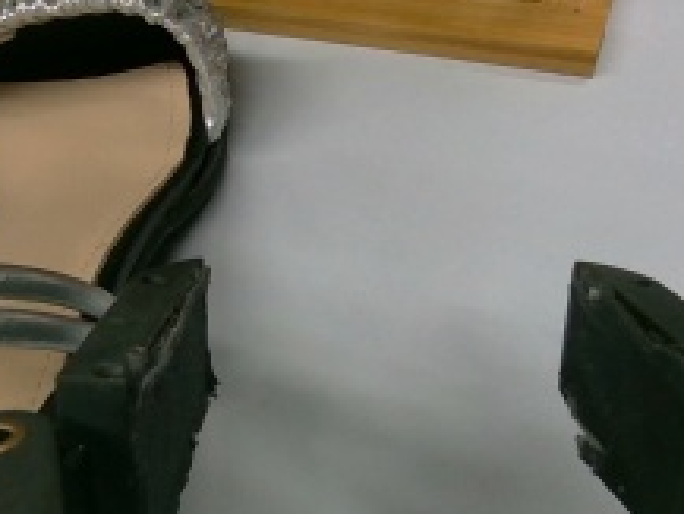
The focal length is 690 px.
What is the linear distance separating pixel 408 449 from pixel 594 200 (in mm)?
83

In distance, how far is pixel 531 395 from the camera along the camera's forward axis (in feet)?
0.50

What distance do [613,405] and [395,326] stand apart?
86 millimetres

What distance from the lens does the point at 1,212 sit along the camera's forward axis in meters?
0.18

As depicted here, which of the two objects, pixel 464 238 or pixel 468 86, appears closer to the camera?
pixel 464 238

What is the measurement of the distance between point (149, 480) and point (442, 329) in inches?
4.09

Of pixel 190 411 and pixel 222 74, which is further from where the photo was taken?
pixel 222 74

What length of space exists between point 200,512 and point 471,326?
0.07 metres

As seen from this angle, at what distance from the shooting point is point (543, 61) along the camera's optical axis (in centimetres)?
20.8

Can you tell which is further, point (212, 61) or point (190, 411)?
point (212, 61)

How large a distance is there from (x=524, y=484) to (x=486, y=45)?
13.2cm

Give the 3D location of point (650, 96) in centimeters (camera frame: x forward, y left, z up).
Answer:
(19.9, -8.9, 4.6)

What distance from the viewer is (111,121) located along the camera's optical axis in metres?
0.20

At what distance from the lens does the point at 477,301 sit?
168 millimetres

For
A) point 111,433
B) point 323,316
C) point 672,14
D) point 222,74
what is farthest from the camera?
point 672,14

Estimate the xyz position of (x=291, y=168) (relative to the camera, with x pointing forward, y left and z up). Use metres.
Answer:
(0.202, 0.015, 0.026)

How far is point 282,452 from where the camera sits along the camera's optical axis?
15.3cm

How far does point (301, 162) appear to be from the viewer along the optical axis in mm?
203

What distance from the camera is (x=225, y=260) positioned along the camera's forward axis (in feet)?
0.61

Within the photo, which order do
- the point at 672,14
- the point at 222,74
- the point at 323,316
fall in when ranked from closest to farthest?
the point at 323,316 < the point at 222,74 < the point at 672,14

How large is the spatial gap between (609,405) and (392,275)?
0.309ft

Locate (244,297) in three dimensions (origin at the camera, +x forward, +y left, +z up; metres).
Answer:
(0.178, 0.025, -0.011)

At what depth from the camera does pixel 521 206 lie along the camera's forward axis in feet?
0.60
